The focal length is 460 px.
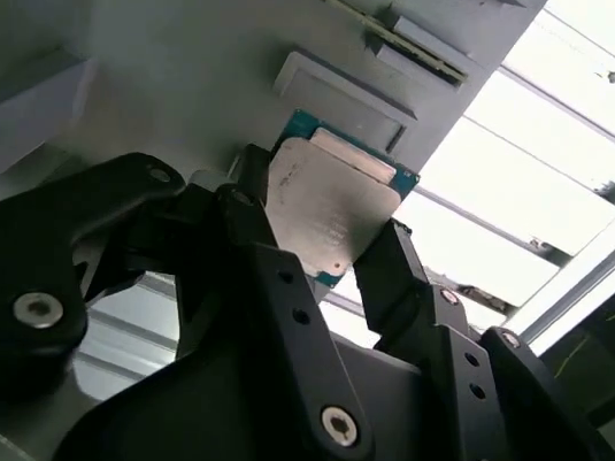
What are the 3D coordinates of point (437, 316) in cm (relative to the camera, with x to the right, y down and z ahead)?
(3.1, 2.1, 11.1)

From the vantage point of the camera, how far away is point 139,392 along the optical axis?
0.063 metres

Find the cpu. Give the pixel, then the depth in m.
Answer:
[330, 199], 0.147 m

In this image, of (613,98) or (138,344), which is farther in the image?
(138,344)

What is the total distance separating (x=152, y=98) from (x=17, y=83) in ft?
0.176

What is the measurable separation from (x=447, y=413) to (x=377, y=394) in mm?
12

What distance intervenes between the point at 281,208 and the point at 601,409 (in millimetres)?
1809

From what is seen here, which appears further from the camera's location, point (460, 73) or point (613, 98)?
point (613, 98)

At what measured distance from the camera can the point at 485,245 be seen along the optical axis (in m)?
0.230

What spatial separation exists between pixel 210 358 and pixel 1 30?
0.564 feet

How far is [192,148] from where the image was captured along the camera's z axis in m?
0.196

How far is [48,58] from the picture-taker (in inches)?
6.41

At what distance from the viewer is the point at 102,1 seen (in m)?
0.165

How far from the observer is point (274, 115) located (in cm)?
18.8

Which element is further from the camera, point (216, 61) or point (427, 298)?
point (216, 61)

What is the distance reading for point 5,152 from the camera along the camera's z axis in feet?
0.462

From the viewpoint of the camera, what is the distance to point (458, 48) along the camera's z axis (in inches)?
6.83

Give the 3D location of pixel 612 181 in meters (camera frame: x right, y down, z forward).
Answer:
(0.140, -0.023, 0.212)
